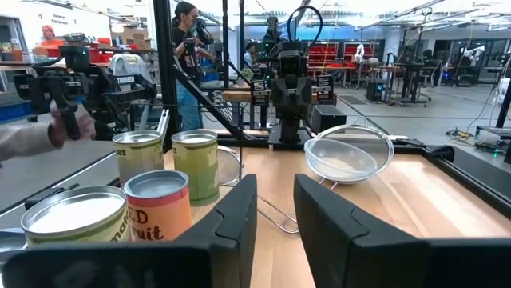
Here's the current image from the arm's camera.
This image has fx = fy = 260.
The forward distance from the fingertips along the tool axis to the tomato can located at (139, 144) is 23 centimeters.
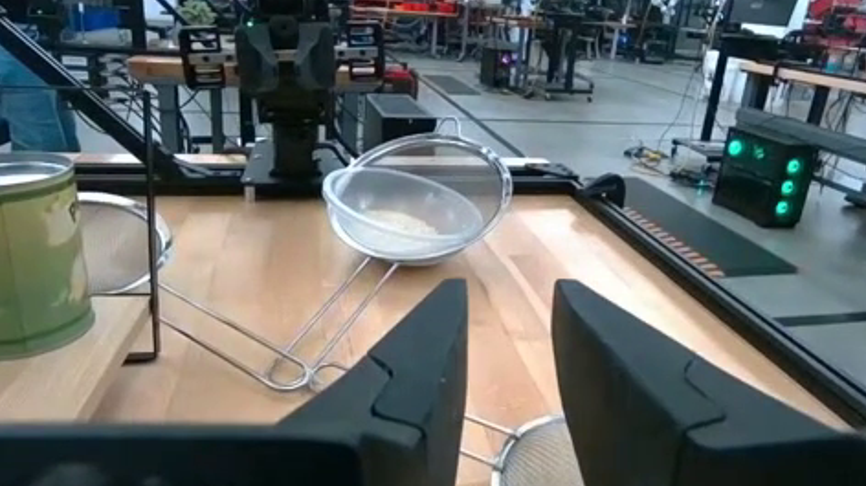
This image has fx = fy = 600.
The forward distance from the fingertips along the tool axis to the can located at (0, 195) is 18 centimeters.
